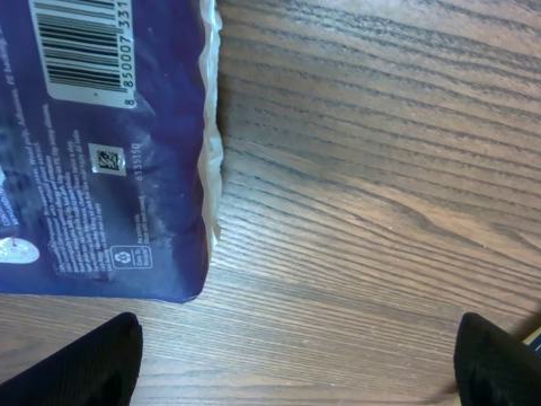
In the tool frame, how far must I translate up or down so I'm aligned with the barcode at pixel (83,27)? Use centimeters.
up by 7.2
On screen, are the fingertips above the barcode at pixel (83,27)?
no
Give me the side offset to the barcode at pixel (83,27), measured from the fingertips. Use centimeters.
left by 4.1
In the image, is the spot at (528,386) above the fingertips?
no
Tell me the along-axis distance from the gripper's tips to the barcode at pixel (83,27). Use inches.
0.4
